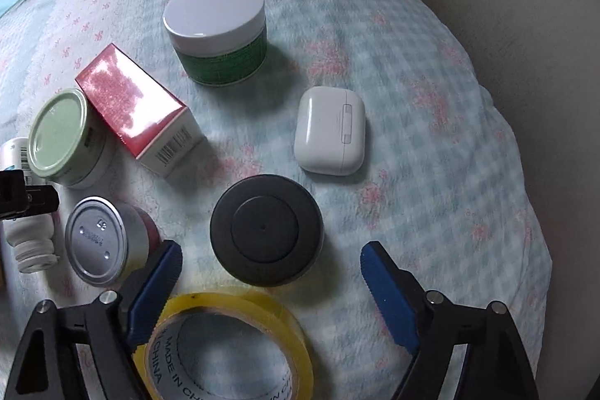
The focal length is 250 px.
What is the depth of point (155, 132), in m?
0.13
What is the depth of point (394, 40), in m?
0.18
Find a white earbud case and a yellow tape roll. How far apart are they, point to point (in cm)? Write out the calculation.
White earbud case: pixel (329, 130), depth ≈ 14.5 cm
Yellow tape roll: pixel (228, 361), depth ≈ 12.7 cm
Offset across the image ≈ 15.6 cm
Depth offset = 14.5 - 12.7 = 1.8 cm
Total distance = sqrt(offset across the image^2 + depth offset^2) = sqrt(15.6^2 + 1.8^2) = 15.7 cm
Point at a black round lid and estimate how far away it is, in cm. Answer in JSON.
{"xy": [266, 230], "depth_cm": 10.8}
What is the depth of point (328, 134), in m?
0.14
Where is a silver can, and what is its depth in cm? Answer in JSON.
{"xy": [106, 241], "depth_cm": 11.6}
